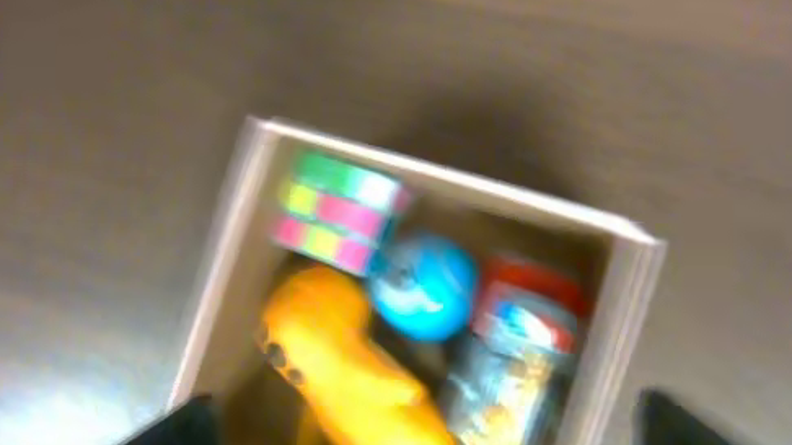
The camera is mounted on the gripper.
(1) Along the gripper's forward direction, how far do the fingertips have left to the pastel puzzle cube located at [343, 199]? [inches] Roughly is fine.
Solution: around 8 in
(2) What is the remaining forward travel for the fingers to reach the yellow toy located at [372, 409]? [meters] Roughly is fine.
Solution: around 0.14 m
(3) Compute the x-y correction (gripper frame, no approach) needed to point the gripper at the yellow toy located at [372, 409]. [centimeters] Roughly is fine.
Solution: 2 cm to the left, 13 cm down
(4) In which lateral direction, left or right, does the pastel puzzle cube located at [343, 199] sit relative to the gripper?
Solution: left
